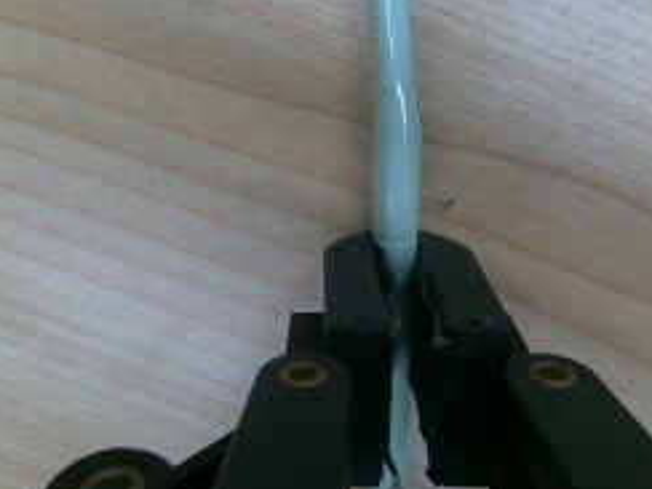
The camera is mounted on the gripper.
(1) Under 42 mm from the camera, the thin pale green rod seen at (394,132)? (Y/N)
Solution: N.
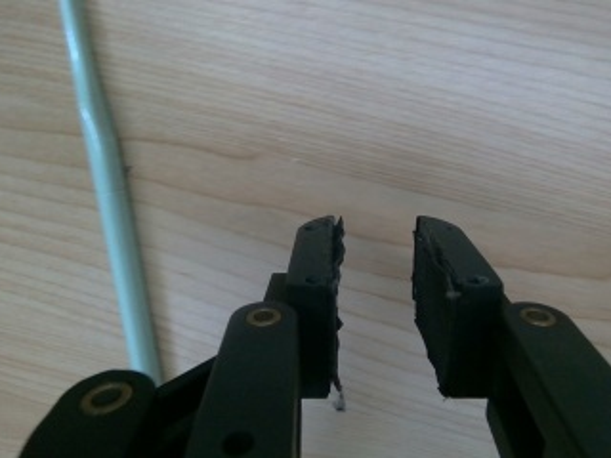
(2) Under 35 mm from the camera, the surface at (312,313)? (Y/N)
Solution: N.
